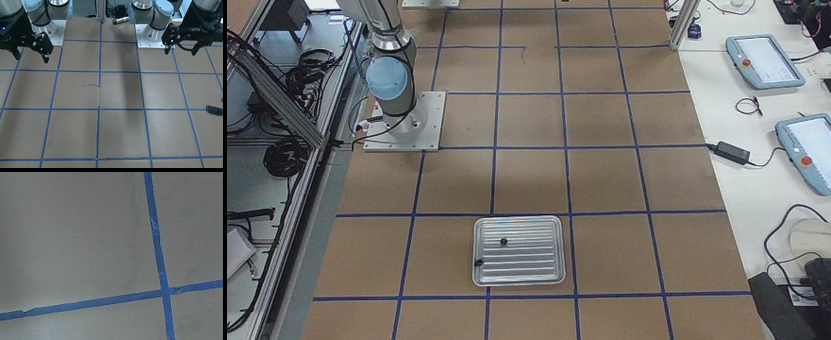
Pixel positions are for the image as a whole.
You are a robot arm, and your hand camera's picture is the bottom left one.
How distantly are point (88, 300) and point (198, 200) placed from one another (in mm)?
191

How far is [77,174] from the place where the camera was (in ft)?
1.702

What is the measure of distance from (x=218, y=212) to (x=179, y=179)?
0.212 ft

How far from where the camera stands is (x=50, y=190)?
520 millimetres

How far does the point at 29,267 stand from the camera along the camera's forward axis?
0.522m

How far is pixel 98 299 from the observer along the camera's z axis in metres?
0.519

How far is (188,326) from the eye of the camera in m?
0.514

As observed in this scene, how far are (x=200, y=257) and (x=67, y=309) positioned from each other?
0.186 meters

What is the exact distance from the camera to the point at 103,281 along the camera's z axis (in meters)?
0.518

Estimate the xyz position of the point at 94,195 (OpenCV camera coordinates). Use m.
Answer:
(-0.022, -0.077, 0.518)

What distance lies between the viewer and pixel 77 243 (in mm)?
519

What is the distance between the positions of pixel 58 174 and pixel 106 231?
3.73 inches

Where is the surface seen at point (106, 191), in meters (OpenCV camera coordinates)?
(-0.007, -0.081, 0.517)

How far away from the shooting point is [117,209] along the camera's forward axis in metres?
0.517

